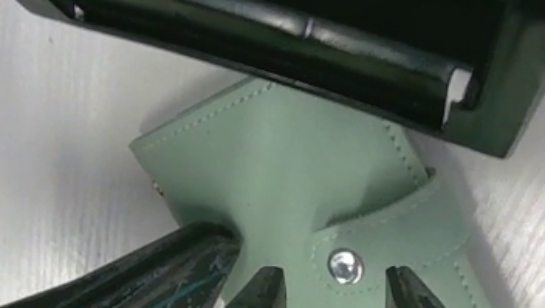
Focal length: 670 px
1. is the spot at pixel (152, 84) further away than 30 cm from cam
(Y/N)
N.
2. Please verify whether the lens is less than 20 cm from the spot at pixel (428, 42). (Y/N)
Y.
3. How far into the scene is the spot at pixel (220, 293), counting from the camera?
19.9 cm.
